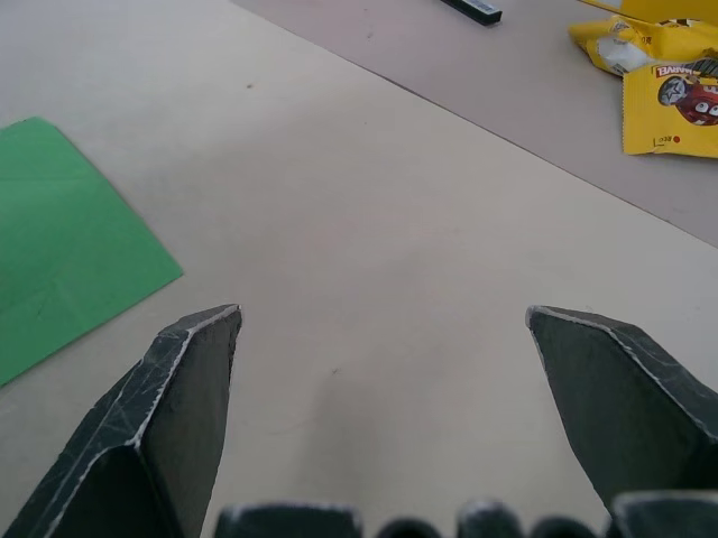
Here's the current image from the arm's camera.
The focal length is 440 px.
- Checking: how far is the spot at x=651, y=123 from my camera right now? Roughly is fine. Tell me briefly.
- 24 centimeters.
- Is the spot at x=47, y=359 out past 20 centimeters from the camera?
- no
- Is the spot at x=296, y=410 nearer than 20 centimeters to the camera or not?
- yes
- Distance of the spot at x=46, y=274 from the lens? Roughly is fine. Tell me briefly.
- Around 18 centimeters.
- Of the spot at x=21, y=385 and the spot at x=245, y=81, which is a longer way from the camera? Tell me briefly.
- Probably the spot at x=245, y=81.
- Need depth of the spot at x=16, y=303 from the camera. Roughly is fine. Tell me briefly.
- Estimated at 17 centimeters.
- Calculate the distance from the spot at x=245, y=81 to the spot at x=651, y=123. Roughly is fine. Answer in a sentence.
- That's roughly 24 centimeters.
- how far is it the spot at x=46, y=274 to the spot at x=47, y=359
Roughly is fine. Tell me briefly.
- About 4 centimeters apart.
